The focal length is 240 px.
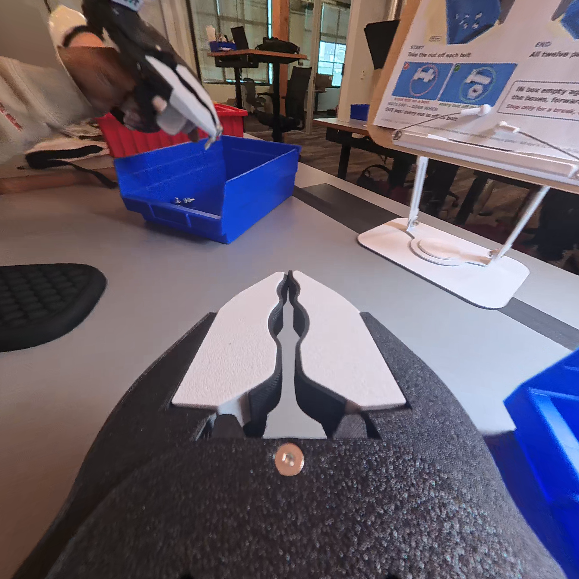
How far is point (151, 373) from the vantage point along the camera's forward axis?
2.82 inches

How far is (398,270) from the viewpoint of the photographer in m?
0.364

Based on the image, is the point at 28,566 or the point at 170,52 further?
the point at 170,52

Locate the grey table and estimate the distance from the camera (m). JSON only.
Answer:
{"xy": [175, 266], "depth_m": 0.350}

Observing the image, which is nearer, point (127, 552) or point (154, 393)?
point (127, 552)

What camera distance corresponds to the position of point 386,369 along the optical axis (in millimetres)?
73

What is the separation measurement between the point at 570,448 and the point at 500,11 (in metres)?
0.397

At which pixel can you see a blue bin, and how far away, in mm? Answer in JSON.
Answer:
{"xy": [250, 194], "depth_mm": 398}

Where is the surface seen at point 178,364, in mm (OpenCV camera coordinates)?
(-34, 23, 75)

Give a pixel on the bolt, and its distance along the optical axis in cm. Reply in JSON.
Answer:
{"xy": [210, 141], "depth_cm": 33.3}

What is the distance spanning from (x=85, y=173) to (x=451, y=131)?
2.429 ft

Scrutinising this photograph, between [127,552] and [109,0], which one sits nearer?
[127,552]

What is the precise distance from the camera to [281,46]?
2.645m

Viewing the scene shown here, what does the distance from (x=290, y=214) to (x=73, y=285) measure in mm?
365

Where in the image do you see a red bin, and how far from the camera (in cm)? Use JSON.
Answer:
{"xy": [232, 117], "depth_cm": 75.6}

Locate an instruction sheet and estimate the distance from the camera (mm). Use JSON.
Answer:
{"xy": [489, 78], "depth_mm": 262}

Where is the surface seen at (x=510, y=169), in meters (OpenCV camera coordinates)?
(0.232, -0.126, 0.255)

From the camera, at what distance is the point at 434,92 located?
298mm

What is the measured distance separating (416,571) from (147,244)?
0.447 m

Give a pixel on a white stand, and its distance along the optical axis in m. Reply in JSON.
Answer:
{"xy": [448, 260], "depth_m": 0.377}

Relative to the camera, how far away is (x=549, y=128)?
23.5cm

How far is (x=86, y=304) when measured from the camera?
271 mm

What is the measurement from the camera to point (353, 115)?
2.192 m
